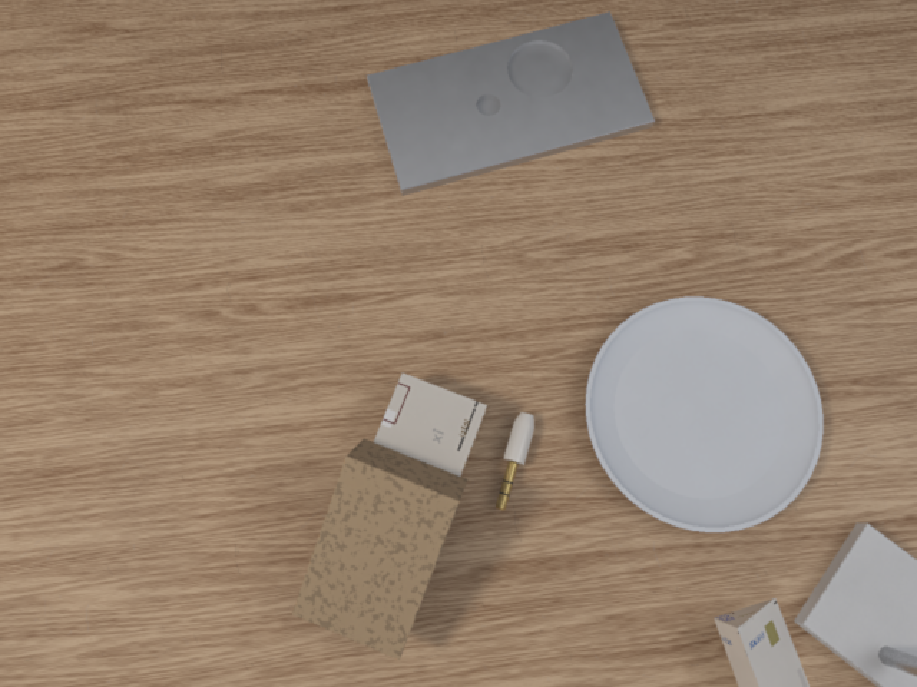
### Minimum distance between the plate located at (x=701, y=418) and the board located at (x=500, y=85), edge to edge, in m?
Approx. 0.125m.

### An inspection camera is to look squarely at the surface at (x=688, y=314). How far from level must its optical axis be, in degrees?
Approx. 64 deg.

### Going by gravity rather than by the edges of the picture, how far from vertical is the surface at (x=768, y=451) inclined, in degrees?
Approx. 90 deg.

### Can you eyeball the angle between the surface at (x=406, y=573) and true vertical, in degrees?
Approx. 68 deg.

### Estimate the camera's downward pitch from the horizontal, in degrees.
Approx. 77 deg.

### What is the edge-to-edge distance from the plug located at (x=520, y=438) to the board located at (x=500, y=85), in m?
Approx. 0.166m.

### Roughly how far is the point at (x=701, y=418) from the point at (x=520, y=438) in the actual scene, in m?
Approx. 0.116m.

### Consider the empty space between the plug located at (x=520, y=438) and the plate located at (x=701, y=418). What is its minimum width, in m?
Approx. 0.032m.

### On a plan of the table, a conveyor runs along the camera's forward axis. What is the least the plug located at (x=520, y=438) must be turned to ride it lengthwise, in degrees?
Approx. 18 deg.

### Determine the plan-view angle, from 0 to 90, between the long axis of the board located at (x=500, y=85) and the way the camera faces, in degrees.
Approx. 74 deg.

